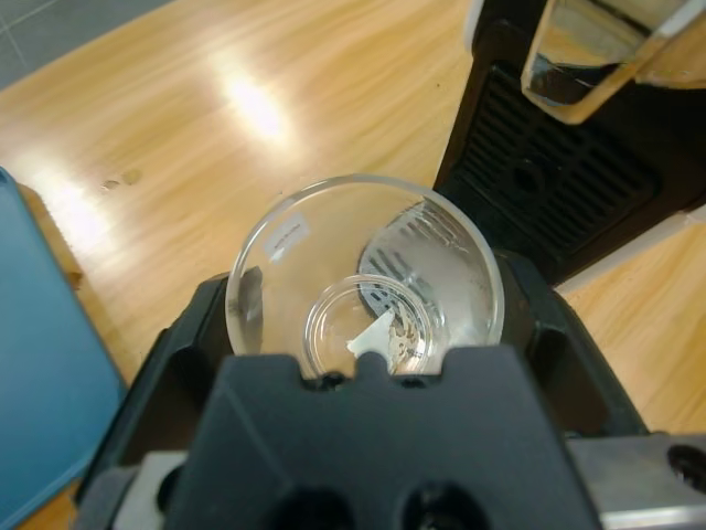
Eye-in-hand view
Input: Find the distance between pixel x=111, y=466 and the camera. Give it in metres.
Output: Approximately 0.059 metres.
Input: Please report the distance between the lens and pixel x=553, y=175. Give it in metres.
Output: The depth is 0.124 metres.
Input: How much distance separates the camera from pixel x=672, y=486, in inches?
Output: 1.7 inches or so.
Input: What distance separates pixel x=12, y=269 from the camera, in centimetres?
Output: About 20.3 centimetres.
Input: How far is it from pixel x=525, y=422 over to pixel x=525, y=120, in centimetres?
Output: Straight line: 11.1 centimetres.
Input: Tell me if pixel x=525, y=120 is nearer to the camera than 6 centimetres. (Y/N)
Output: N
